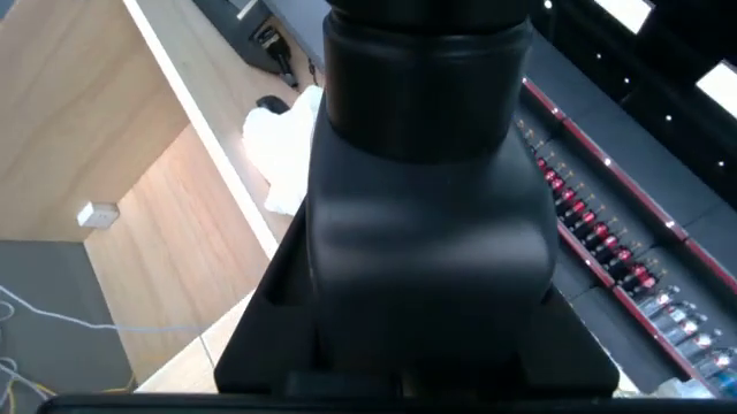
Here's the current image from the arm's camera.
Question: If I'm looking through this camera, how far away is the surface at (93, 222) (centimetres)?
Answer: Around 125.0 centimetres.

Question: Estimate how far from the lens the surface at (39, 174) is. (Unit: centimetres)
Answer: Around 103.6 centimetres.

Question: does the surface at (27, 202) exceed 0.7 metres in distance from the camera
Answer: Yes.

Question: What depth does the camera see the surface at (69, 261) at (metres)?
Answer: Around 1.229 metres.

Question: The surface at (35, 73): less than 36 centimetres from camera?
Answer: No.

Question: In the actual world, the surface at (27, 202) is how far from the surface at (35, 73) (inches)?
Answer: Around 16.9 inches.

